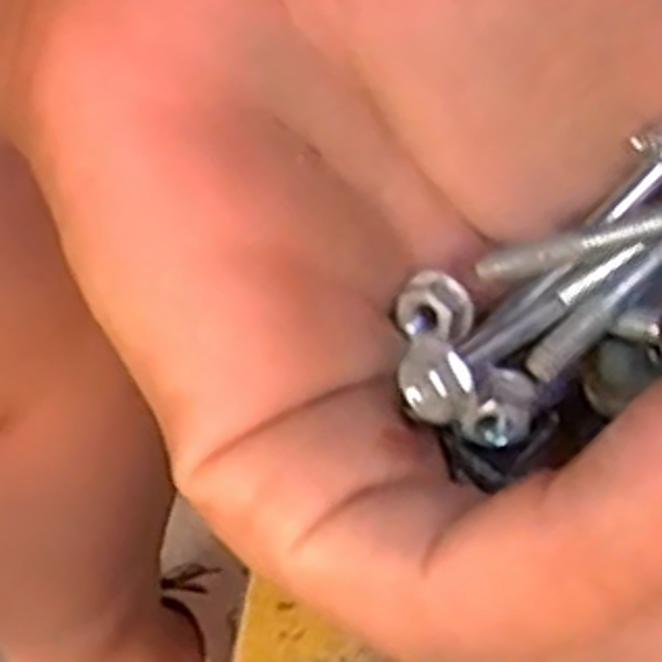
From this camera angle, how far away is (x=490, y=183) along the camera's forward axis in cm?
13.4

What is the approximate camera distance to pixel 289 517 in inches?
4.51

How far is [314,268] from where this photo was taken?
12.7cm

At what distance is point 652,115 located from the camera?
0.128m

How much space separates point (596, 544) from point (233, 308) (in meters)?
0.049

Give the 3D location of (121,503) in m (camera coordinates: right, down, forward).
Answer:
(-0.066, 0.054, 0.372)

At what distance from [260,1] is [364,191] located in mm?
23

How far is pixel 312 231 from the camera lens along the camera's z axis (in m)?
0.128

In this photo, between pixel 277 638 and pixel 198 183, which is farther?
pixel 277 638

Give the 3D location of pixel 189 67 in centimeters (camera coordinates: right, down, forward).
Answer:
(-1.5, -2.8, 12.6)

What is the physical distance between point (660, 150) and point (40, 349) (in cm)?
19.6

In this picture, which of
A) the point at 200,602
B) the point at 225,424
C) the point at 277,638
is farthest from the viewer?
the point at 200,602

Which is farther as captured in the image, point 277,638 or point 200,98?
point 277,638

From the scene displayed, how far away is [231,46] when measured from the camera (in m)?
0.127

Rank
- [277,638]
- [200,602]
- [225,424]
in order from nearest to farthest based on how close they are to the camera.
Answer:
[225,424]
[277,638]
[200,602]

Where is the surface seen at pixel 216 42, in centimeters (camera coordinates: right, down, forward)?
(-1.2, -3.1, 12.7)

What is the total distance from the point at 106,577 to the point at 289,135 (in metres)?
0.319

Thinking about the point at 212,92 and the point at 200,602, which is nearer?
the point at 212,92

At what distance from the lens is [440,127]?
130 millimetres

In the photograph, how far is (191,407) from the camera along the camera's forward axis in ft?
0.402

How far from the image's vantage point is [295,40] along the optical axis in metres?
0.128

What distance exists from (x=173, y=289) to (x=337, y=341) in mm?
18
